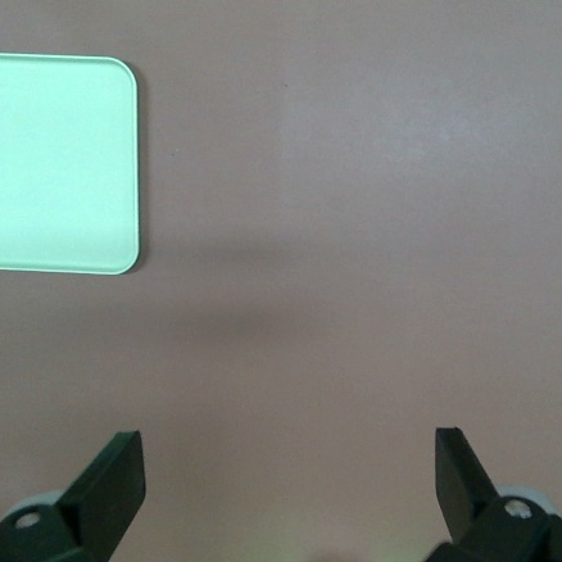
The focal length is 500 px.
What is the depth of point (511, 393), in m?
0.652
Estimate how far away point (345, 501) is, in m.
0.681
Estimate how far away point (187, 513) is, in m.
0.690
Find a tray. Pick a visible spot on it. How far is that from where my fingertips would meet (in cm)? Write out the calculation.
Where the fingertips would meet: at (289, 436), depth ≈ 16.4 cm
Tray: at (25, 139), depth ≈ 61.3 cm
Ahead = object depth - fingertip depth = 61.3 - 16.4 = 44.9 cm
Right of the fingertips ≈ -36.0 cm
Down from the fingertips ≈ -20.5 cm
Straight-line distance = √(ahead² + right² + down²) = √(44.9² + (-36.0)² + (-20.5)²) = 61.1 cm
